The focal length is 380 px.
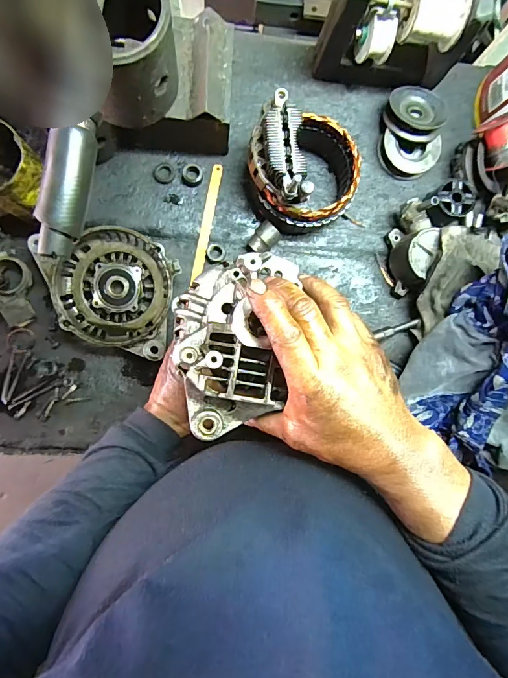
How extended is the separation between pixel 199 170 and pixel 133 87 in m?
0.195

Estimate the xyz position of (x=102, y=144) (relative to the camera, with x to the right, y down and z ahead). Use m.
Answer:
(-0.176, -0.227, 0.441)

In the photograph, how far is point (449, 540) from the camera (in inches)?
10.43

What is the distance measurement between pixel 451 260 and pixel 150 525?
1.429 ft

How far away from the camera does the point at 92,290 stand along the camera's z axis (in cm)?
47.3

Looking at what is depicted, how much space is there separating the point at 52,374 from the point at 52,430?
0.237 feet

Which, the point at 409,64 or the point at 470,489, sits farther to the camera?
the point at 409,64

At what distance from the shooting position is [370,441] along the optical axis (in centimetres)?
26.8

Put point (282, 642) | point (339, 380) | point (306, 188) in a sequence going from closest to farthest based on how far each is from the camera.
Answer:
point (282, 642) → point (339, 380) → point (306, 188)

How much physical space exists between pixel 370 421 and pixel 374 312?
0.927 ft

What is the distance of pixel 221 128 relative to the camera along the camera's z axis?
447 millimetres

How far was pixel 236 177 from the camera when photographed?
20.01 inches

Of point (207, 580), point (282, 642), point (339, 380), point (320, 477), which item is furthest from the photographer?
point (320, 477)

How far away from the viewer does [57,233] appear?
0.257 metres

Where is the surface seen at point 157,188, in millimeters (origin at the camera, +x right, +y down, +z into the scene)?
(-127, -196, 495)

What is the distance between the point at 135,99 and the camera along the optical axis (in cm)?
30.7

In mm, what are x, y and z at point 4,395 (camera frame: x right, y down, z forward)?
(-314, 71, 477)

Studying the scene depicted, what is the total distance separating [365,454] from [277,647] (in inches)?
5.14

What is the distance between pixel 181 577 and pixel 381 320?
0.409 m

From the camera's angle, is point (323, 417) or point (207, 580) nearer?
point (207, 580)

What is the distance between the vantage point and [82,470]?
0.353 m

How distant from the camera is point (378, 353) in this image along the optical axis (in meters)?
0.291

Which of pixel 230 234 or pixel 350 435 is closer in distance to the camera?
pixel 350 435
